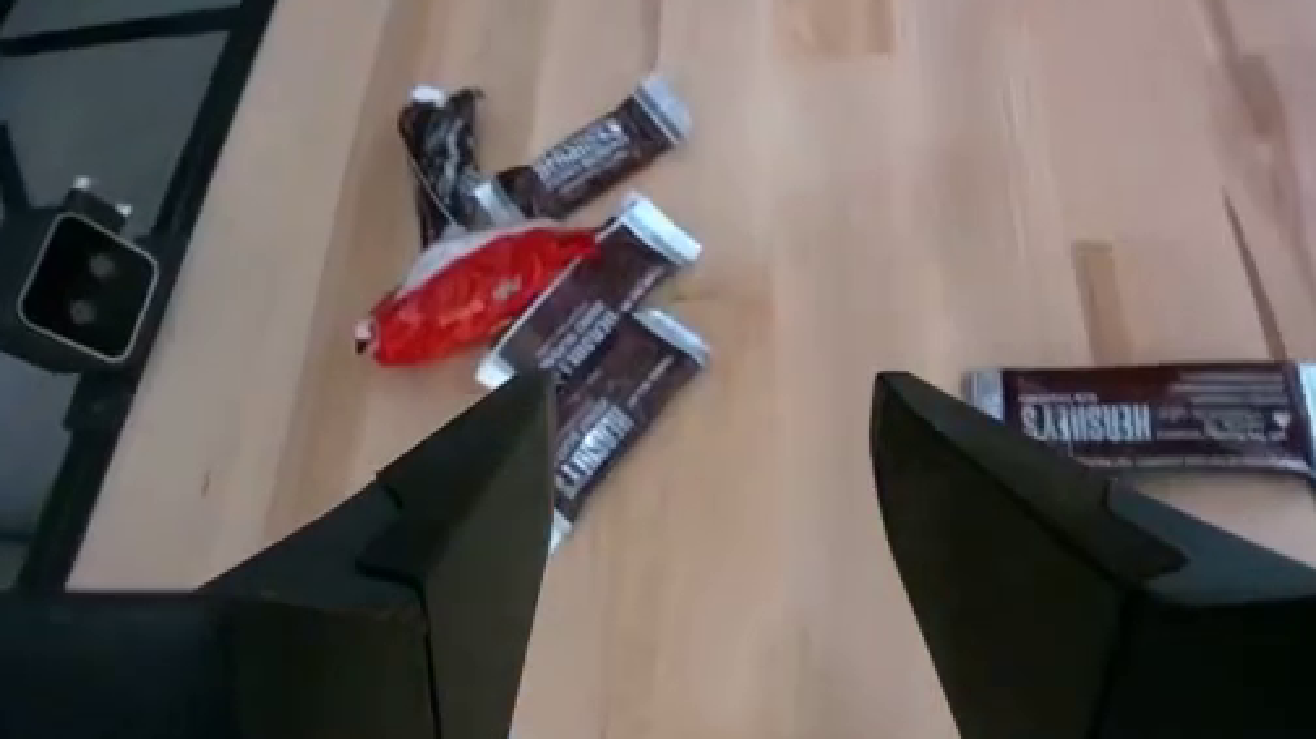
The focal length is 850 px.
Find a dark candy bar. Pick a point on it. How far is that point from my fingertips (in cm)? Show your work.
Where the fingertips would meet: pixel (736, 420), depth: about 10.9 cm
Dark candy bar: pixel (1246, 413), depth: about 20.8 cm
Ahead = object depth - fingertip depth = 20.8 - 10.9 = 9.9 cm
Right of the fingertips: about 13.6 cm
Down from the fingertips: about 1.6 cm
Total distance = sqrt(ahead^2 + right^2 + down^2) = sqrt(9.9^2 + 13.6^2 + 1.6^2) = 16.9 cm
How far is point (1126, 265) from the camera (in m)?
0.241
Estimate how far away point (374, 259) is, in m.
0.307
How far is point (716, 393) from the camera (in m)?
0.253
